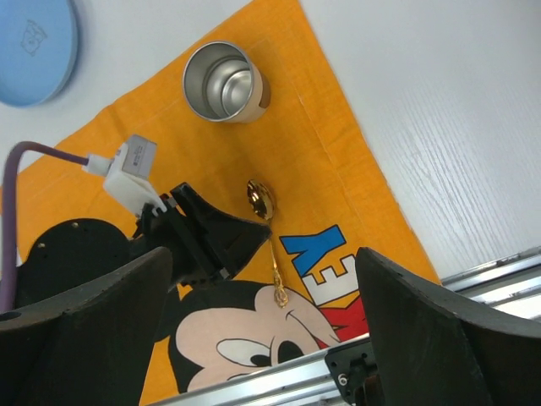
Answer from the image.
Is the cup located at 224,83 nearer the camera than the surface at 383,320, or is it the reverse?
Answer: The surface at 383,320
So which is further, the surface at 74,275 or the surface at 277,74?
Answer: The surface at 277,74
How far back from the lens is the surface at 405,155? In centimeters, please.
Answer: About 36.4 cm
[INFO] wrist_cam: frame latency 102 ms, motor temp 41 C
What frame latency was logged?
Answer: 102 ms
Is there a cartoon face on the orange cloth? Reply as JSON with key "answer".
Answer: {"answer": "yes"}
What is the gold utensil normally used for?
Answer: Stirring or scooping food
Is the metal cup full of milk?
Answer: No, it looks empty.
